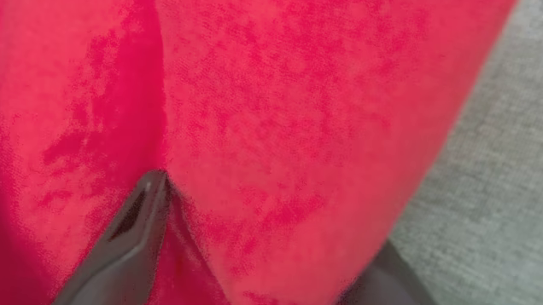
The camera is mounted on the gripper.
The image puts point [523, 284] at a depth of 0.075 metres.
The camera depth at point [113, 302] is 0.072 metres.
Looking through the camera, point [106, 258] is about 0.076 metres away.
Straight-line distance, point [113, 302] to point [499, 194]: 0.070 metres.
